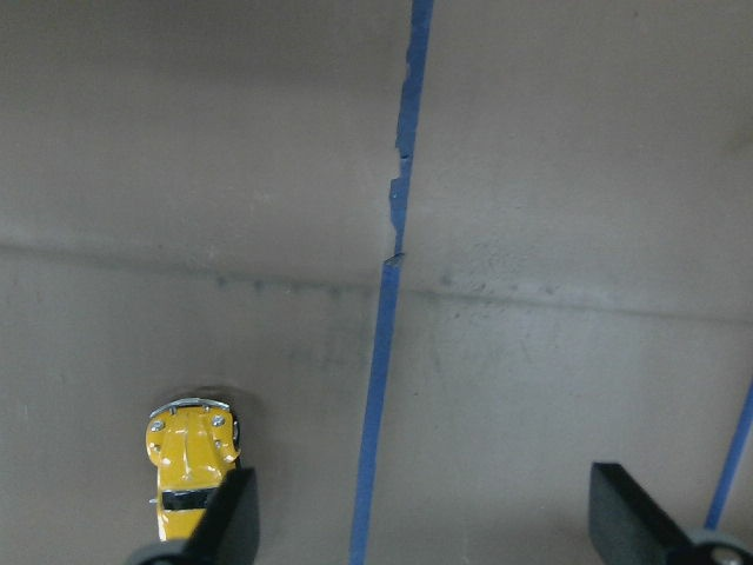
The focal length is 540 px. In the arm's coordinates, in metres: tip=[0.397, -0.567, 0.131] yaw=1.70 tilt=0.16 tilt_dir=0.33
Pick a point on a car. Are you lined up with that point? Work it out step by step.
Car: at (192, 432)
Going straight down, the gripper lands at: (392, 319)
Offset right in the picture ≈ -0.110 m
Offset up in the picture ≈ -0.053 m
Picture right, in the arm's axes = (cos(yaw), sin(yaw)) = (cos(1.70), sin(1.70)) = (-0.129, 0.992)
Picture up, in the arm's axes = (-sin(yaw), cos(yaw)) = (-0.992, -0.129)
Move = offset right × picture right + offset up × picture up = -0.110 × (-0.129, 0.992) + (-0.053) × (-0.992, -0.129) = (0.067, -0.102) m
New position = tip + move = (0.397, -0.567) + (0.067, -0.102) = (0.464, -0.669) m
Distance to move = √(0.067² + (-0.102)²) = 0.122 m
Lined up (within 0.02 m)? 0.122 ≥ 0.02, so no
